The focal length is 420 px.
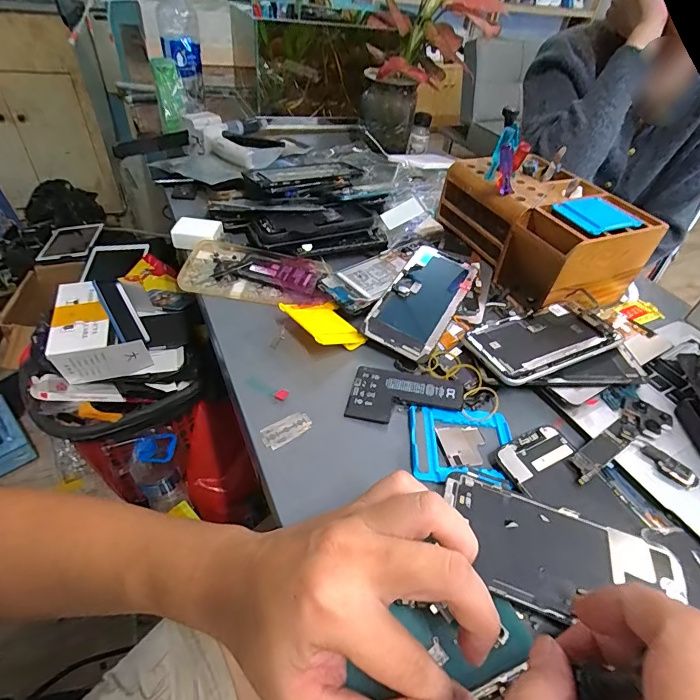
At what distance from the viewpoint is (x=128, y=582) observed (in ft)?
0.813

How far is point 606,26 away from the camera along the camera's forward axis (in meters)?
0.653

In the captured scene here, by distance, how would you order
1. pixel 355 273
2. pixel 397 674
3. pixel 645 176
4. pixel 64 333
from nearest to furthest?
pixel 397 674
pixel 355 273
pixel 64 333
pixel 645 176

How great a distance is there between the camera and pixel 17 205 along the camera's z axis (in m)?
1.773

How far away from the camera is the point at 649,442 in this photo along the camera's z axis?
344 mm

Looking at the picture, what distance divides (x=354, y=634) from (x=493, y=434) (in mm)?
217

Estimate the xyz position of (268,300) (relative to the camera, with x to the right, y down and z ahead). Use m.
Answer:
(-0.089, -0.054, 0.457)

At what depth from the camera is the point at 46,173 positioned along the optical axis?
5.796 feet

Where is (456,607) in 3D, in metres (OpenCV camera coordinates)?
(0.047, 0.114, 0.187)

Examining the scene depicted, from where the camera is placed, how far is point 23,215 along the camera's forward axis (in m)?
1.798

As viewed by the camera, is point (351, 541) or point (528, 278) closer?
point (351, 541)

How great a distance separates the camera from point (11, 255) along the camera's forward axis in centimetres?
150.8

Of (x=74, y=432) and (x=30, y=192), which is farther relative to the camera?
(x=30, y=192)

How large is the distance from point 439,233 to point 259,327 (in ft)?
0.915

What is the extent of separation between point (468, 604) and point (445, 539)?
27 mm

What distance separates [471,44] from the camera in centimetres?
220.1

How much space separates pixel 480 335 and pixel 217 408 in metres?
0.695

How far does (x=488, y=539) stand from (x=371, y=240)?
14.46 inches

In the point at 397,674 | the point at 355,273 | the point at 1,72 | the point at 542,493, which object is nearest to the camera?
the point at 397,674

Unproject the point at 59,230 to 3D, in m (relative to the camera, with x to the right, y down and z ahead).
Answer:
(-1.067, -0.438, 1.546)

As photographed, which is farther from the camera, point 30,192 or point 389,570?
point 30,192

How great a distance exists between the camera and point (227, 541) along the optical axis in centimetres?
25.4

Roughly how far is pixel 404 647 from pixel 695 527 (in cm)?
24.9
